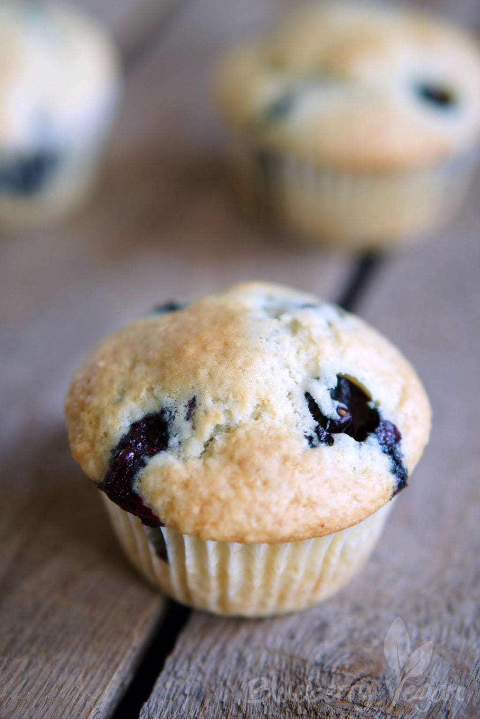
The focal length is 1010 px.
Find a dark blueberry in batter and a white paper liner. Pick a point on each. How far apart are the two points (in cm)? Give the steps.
Dark blueberry in batter: pixel (133, 461), depth ≈ 19.6 cm
White paper liner: pixel (247, 565), depth ≈ 20.2 cm
Difference in the image plane ≈ 3.1 cm
Depth difference = 20.2 - 19.6 = 0.6 cm
Straight-line distance = √(difference in the image plane² + depth difference²) = √(3.1² + 0.6²) = 3.2 cm
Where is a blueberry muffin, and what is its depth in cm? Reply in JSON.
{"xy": [247, 444], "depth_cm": 19.4}
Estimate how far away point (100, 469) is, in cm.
19.8
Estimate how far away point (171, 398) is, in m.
0.199
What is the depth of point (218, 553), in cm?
19.9
